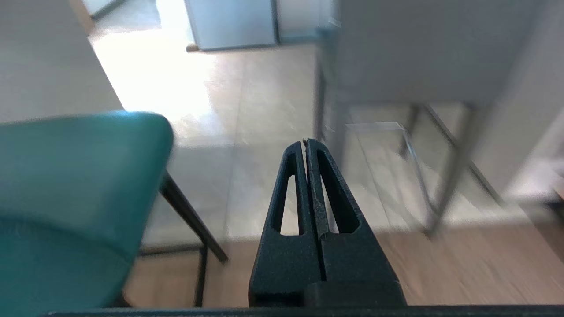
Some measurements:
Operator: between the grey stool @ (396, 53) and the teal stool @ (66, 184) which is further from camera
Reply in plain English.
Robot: As for the grey stool @ (396, 53) and the teal stool @ (66, 184), the farther away is the grey stool.
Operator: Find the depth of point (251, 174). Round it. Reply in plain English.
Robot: The estimated depth of point (251, 174) from the camera is 52 in.
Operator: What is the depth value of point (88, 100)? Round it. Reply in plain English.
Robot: By my estimate, point (88, 100) is 45 in from the camera.
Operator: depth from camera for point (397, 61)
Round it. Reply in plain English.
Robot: The distance between the camera and point (397, 61) comes out to 24 in.
